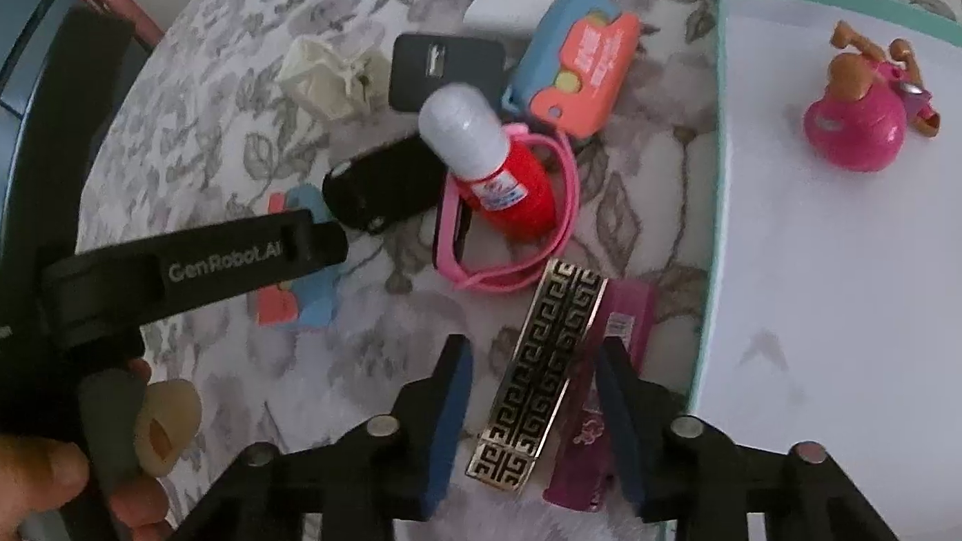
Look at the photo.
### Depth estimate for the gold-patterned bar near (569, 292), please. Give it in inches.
5.3 in

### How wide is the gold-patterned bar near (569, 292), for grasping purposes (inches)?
0.8 in

